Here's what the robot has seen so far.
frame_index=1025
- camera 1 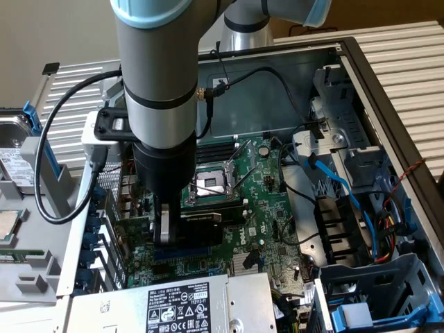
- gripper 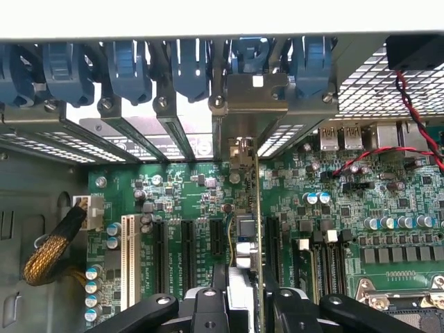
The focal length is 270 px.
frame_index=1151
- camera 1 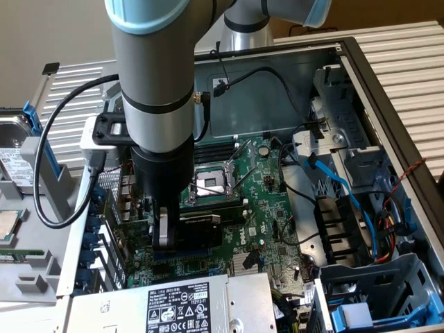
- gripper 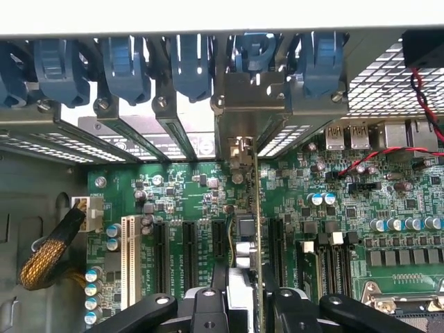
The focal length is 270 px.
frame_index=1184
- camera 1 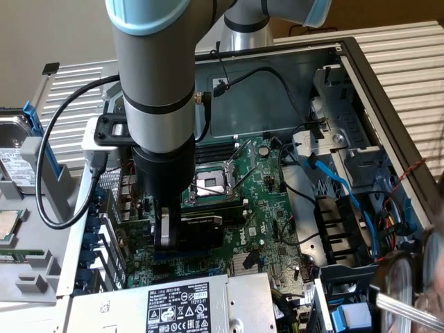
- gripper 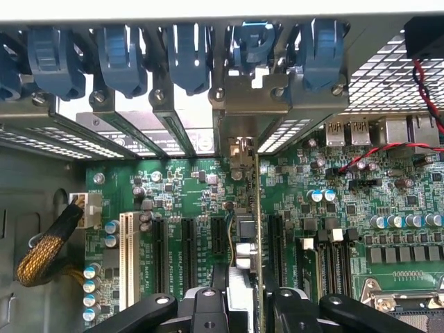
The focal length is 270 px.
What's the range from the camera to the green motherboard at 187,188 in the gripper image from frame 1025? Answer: 20.5 cm
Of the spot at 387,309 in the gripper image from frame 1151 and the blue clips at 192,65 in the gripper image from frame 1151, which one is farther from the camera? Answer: the spot at 387,309 in the gripper image from frame 1151
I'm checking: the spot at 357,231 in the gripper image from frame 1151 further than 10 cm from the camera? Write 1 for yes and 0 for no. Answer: 1
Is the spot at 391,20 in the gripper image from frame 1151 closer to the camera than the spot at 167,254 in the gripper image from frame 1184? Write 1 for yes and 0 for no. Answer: 1
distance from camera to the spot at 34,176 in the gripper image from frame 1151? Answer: 15.4 cm
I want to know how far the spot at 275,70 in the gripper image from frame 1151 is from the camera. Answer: 9.8 cm
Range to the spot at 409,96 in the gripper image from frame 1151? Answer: 14.0 cm
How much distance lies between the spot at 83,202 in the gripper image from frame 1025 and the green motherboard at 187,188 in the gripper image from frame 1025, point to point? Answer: 7.1 cm
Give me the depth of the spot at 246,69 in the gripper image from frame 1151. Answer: 9.3 cm
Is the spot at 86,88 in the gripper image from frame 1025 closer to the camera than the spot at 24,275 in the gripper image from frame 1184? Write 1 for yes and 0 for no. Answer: 1
